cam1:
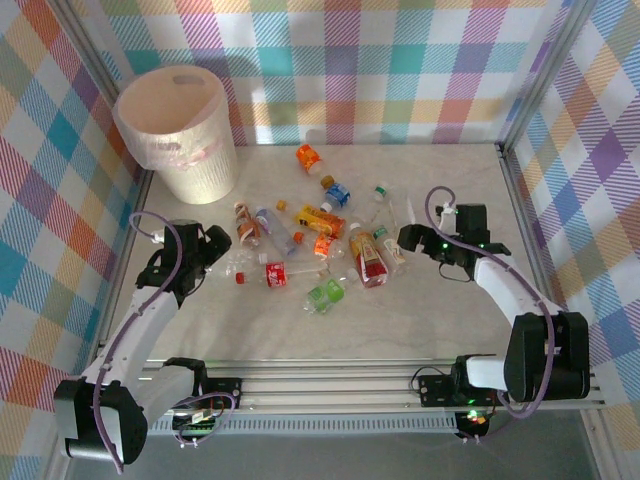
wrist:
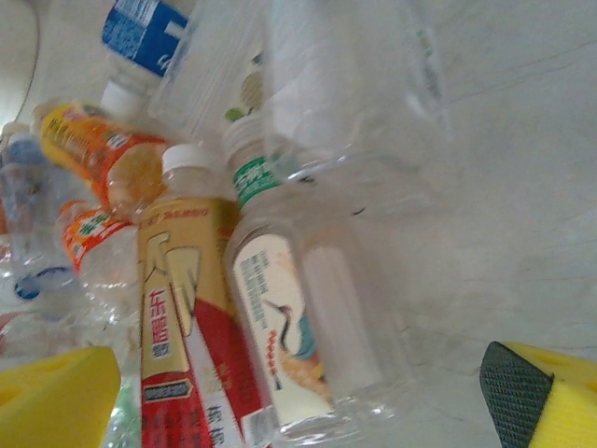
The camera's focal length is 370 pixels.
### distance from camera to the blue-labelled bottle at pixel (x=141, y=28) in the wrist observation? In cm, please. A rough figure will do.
About 25 centimetres.

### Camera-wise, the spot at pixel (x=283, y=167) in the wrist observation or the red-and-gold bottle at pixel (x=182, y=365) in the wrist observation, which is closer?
The spot at pixel (x=283, y=167) in the wrist observation.

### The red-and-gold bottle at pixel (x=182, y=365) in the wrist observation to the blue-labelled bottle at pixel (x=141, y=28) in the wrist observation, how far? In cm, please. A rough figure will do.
About 22 centimetres.

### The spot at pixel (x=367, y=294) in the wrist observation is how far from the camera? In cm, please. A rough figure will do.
About 20 centimetres.

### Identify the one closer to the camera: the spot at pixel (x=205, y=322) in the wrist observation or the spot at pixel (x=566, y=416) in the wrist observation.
The spot at pixel (x=566, y=416) in the wrist observation.

